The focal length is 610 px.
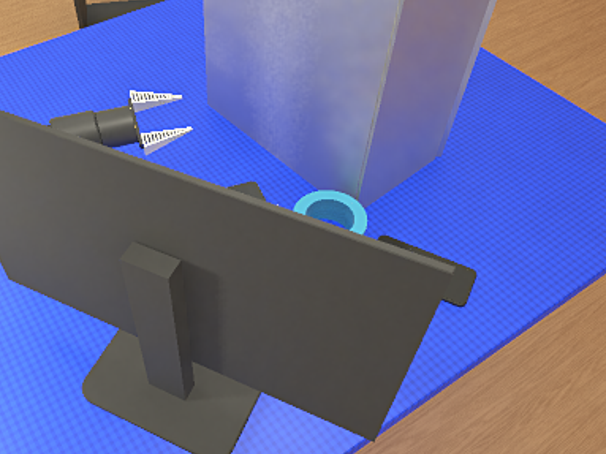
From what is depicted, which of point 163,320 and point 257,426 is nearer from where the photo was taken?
point 163,320

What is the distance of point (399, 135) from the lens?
95.8cm

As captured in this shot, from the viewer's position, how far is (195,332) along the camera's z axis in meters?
0.685

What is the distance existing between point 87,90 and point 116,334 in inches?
22.90

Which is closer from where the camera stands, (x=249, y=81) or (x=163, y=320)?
(x=163, y=320)

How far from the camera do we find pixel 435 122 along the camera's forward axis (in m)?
1.030

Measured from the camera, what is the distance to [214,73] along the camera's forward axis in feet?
3.637

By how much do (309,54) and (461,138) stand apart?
1.314 ft

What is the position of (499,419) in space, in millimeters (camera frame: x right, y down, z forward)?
(455, 454, 1492)

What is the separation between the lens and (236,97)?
1095mm

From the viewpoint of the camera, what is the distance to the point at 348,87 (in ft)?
2.867

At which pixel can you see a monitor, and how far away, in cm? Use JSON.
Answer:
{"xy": [192, 282], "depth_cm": 60.8}

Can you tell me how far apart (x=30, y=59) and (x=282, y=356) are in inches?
37.45

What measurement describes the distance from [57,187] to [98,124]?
354 millimetres

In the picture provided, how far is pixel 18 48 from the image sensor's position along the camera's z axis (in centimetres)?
231.6

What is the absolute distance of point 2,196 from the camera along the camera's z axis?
0.637 metres

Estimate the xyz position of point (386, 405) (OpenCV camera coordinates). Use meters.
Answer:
(0.084, 0.182, 0.631)
